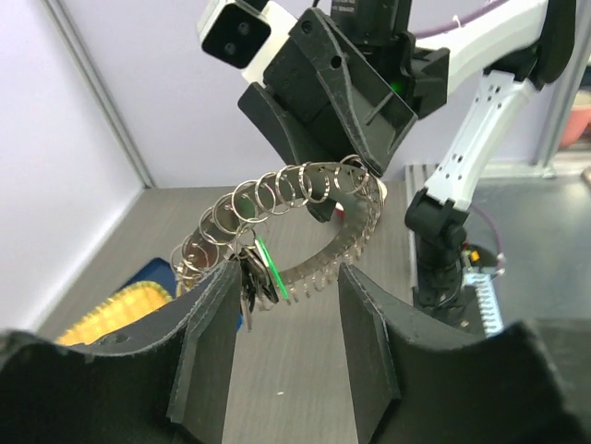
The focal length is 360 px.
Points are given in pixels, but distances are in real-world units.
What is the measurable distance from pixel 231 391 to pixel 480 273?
1.489 feet

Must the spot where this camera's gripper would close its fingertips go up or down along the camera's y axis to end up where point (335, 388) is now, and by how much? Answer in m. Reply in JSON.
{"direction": "down", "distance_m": 0.218}

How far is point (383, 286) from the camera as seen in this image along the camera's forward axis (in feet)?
2.087

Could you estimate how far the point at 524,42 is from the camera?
16.90 inches

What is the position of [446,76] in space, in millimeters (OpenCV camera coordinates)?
(150, -148, 360)

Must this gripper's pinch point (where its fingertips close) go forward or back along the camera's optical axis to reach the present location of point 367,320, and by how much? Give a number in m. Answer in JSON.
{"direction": "back", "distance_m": 0.059}

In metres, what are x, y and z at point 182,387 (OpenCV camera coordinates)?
(-0.022, 0.032, 0.071)

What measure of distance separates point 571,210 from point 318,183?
71.3cm

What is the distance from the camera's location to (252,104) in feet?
0.864

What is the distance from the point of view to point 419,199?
0.567m

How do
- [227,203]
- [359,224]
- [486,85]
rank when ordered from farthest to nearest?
1. [486,85]
2. [359,224]
3. [227,203]

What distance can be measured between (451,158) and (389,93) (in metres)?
0.348

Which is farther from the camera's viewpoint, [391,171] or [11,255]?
[391,171]

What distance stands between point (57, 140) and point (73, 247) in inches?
9.46

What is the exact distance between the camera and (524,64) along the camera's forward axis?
45.8 cm

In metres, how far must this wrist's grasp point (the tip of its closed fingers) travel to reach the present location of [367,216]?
0.104

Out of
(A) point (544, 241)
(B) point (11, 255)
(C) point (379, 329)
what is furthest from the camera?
(B) point (11, 255)

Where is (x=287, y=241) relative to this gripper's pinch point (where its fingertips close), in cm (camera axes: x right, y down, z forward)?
(-1.5, 1.9, 61.2)

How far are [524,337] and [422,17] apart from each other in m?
0.787

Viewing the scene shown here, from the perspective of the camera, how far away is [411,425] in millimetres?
66

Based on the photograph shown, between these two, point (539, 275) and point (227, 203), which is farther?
point (539, 275)

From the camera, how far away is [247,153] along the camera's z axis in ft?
3.066

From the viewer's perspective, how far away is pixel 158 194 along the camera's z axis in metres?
0.986

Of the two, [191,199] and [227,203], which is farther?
[191,199]

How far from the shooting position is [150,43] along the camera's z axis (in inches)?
30.95

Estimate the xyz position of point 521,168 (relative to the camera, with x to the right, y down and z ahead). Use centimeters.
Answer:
(49.6, -12.1, 79.3)

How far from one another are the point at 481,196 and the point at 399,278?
0.932 feet
